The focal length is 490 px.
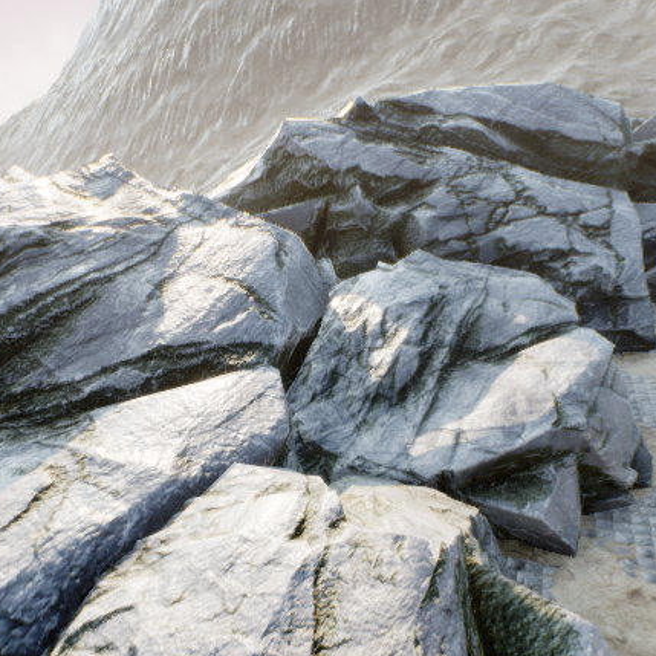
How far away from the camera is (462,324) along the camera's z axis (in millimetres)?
10704

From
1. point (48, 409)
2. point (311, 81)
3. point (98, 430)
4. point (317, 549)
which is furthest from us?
point (311, 81)

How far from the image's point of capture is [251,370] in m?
8.20

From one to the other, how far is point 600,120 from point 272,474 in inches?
723

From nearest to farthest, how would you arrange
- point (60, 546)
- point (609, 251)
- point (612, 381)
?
point (60, 546) < point (612, 381) < point (609, 251)

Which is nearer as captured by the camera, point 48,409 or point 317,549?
point 317,549

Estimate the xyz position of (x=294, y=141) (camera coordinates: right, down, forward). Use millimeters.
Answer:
(-1257, -6122, 17309)

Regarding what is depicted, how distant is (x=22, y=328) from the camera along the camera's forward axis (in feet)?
29.5

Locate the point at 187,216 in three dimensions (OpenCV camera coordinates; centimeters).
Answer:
(-368, -281, 1269)

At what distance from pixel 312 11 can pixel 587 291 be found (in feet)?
265

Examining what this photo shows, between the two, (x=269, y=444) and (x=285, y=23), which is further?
(x=285, y=23)

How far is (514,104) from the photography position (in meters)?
18.8

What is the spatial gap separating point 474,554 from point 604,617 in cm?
323

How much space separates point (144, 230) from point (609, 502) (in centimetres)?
1119

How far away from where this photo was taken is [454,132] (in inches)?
703

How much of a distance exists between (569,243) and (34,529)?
1406cm

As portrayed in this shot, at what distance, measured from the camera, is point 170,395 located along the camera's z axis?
303 inches

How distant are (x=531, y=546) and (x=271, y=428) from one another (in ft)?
15.9

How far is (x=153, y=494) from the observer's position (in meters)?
5.68

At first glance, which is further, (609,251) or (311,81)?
(311,81)

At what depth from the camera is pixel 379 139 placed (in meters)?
18.0

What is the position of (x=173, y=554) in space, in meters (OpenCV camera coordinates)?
(-1.65, 2.41, 4.80)

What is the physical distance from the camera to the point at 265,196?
60.4 ft
